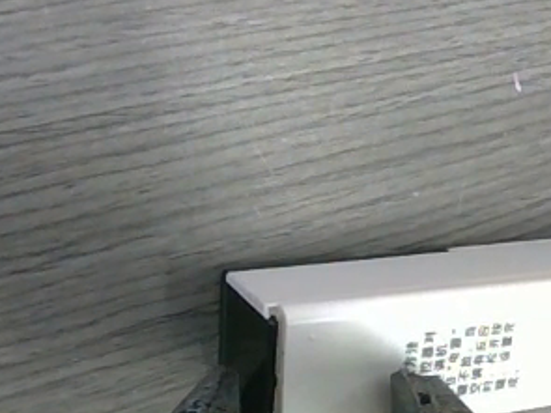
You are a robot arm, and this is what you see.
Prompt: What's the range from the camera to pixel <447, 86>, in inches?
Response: 6.5

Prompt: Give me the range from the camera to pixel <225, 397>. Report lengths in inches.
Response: 4.8

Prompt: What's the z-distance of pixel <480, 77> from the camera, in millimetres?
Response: 169

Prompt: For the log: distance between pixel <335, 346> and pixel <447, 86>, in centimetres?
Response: 6.1

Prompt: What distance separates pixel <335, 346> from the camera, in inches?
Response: 5.5

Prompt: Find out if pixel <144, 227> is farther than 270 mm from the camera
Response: No.

